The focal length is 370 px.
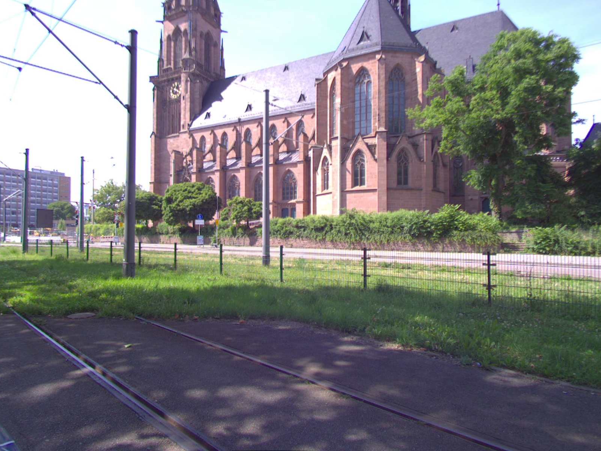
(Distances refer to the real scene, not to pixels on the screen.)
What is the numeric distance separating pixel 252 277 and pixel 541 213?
85.5ft

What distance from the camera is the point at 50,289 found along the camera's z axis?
8.85 m

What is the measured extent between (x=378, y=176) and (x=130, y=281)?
31.7 m

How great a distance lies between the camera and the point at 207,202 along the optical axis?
151ft

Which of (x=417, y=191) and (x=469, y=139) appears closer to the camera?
(x=469, y=139)

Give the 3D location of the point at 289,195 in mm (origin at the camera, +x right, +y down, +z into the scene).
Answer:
(-1733, -4408, 56152)

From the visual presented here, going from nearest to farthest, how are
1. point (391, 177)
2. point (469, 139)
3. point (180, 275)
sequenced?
point (180, 275) → point (469, 139) → point (391, 177)

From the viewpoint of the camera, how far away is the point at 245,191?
5820 cm

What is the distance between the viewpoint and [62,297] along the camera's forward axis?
7897 mm

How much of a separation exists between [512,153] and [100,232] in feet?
203

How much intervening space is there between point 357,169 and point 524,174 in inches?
606

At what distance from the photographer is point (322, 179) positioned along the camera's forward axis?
44.1m

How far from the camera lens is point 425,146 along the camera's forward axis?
131 feet

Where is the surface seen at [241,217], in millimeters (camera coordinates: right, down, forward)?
(-6558, -924, 41289)

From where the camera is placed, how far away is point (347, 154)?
41.3 meters

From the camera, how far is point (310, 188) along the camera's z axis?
45554 millimetres

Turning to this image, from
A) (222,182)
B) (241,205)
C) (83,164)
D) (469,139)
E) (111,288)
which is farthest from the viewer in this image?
(222,182)

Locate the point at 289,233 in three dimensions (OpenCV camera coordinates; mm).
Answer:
(-1213, 823, 38023)

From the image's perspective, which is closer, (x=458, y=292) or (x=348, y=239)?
(x=458, y=292)

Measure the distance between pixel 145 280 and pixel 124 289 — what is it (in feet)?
5.91

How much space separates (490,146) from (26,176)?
34.9 m

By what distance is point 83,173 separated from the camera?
91.6 ft
